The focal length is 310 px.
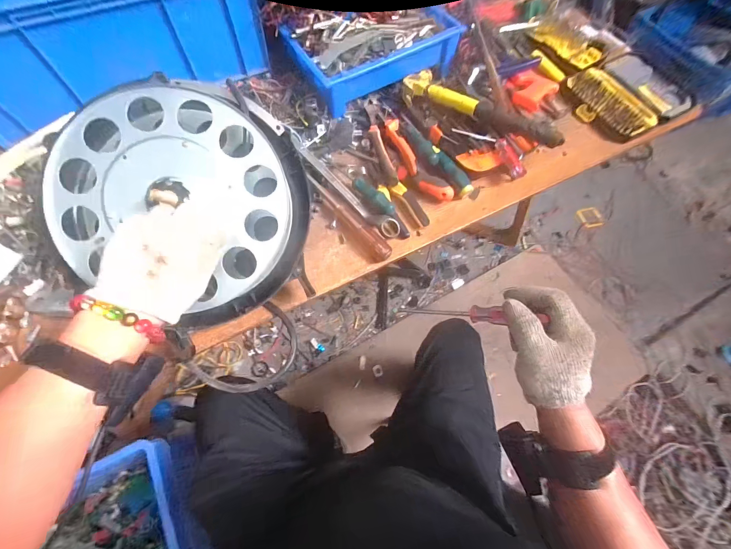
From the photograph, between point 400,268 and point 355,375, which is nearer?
point 355,375

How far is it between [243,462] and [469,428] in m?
0.379

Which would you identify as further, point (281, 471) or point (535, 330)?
point (281, 471)

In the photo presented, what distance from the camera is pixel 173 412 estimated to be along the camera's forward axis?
1013 millimetres

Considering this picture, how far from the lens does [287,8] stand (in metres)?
0.548

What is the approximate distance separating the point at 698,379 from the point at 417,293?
3.841ft

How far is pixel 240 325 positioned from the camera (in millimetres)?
434

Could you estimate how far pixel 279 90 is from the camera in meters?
0.600

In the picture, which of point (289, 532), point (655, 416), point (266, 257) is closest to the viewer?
point (266, 257)

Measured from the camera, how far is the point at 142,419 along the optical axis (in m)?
0.982

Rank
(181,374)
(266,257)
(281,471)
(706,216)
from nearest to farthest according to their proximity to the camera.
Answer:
1. (266,257)
2. (281,471)
3. (181,374)
4. (706,216)

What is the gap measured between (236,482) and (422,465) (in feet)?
1.005

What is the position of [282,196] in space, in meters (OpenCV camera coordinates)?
(-0.103, -0.097, 0.387)

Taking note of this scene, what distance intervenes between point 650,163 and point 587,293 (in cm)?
99.4

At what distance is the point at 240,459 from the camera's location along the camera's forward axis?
0.522m

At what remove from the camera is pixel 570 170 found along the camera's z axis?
1.851 feet

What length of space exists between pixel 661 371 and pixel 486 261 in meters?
0.782

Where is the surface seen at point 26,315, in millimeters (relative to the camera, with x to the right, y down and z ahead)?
(-456, 56, 418)

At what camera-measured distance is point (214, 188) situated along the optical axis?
0.367 metres

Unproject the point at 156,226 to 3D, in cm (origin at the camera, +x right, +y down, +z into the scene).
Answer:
(-21.6, -4.9, 32.1)

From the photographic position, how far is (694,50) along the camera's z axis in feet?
4.884

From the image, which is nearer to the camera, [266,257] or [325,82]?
[266,257]

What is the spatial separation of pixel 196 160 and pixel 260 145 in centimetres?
7.6
